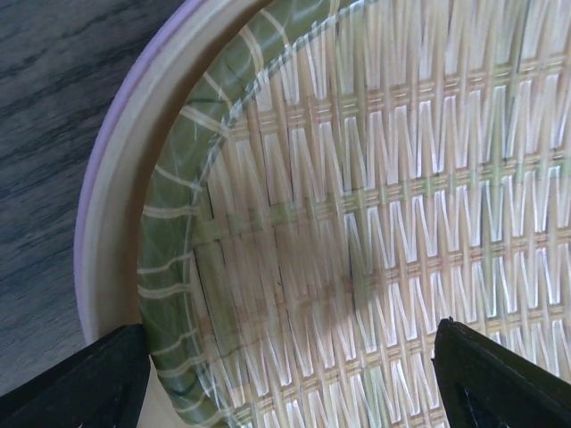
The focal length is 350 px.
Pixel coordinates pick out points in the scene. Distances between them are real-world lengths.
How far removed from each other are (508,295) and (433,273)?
0.114 ft

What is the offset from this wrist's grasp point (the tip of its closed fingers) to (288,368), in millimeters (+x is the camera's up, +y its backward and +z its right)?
(-19, -28, -1)

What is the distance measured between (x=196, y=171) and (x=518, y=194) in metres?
0.116

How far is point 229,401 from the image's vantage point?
0.116 m

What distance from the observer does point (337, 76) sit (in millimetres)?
106

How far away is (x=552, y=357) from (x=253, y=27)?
0.160 meters

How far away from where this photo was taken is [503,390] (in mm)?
65

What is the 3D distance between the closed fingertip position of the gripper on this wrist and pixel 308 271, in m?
0.030

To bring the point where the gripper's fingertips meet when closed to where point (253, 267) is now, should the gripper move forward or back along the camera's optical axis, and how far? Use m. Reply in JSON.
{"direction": "forward", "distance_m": 0.020}

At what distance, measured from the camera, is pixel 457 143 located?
0.392 ft

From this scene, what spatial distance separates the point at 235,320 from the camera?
0.377 ft

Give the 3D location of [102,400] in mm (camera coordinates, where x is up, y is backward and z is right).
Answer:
(-39, -73, -39)

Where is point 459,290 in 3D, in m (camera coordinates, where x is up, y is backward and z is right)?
(-0.028, -0.133, 0.065)

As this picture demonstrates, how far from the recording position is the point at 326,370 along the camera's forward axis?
0.127 metres

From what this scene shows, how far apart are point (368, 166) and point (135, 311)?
86 mm

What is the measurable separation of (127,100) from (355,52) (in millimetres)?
68

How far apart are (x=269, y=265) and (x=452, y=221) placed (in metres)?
0.069

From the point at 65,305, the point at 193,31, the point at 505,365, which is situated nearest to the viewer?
the point at 505,365

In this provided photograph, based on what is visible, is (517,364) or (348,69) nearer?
(517,364)

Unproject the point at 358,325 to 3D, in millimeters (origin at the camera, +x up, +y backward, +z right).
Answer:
(-40, -128, 25)

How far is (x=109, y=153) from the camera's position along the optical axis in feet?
0.321

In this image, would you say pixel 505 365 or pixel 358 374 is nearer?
pixel 505 365

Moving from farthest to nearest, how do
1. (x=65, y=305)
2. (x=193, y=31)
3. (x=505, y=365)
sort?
(x=65, y=305)
(x=193, y=31)
(x=505, y=365)

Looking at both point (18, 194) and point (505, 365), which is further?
point (18, 194)

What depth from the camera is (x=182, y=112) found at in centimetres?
9.6

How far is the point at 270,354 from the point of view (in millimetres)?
120

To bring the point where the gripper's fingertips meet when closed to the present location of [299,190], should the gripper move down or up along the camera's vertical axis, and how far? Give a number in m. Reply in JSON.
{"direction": "up", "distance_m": 0.043}
